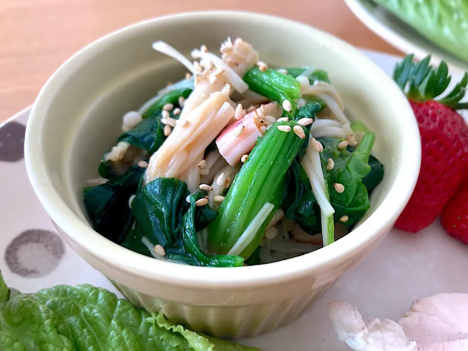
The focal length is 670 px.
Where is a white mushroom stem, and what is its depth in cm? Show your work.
Pixel: (174, 55)
Edge pixels: (154, 41), (199, 71)
Size in pixels = sqrt((199 - 154)^2 + (71 - 41)^2) = 54 px
True size: about 1.4 cm
Distance from the camera = focal length * true size / size in pixels = 670 * 1.4 / 54 = 17.4 cm
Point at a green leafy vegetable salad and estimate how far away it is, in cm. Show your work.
Pixel: (234, 165)
Edge pixels: (83, 191), (373, 140)
Size in pixels = sqrt((373 - 83)^2 + (191 - 140)^2) = 294 px
True size: about 6.9 cm
Distance from the camera = focal length * true size / size in pixels = 670 * 6.9 / 294 = 15.7 cm
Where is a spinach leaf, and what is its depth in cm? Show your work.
Pixel: (173, 224)
Edge pixels: (137, 194), (237, 265)
Size in pixels = sqrt((237 - 137)^2 + (265 - 194)^2) = 123 px
True size: about 2.8 cm
Distance from the camera = focal length * true size / size in pixels = 670 * 2.8 / 123 = 15.3 cm
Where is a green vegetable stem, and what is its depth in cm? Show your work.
Pixel: (258, 185)
Edge pixels: (218, 253), (306, 105)
Size in pixels = sqrt((306 - 218)^2 + (253 - 105)^2) = 172 px
True size: about 3.8 cm
Distance from the camera = focal length * true size / size in pixels = 670 * 3.8 / 172 = 14.8 cm
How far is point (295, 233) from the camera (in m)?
0.16
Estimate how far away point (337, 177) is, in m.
0.16
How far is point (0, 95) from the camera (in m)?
0.22
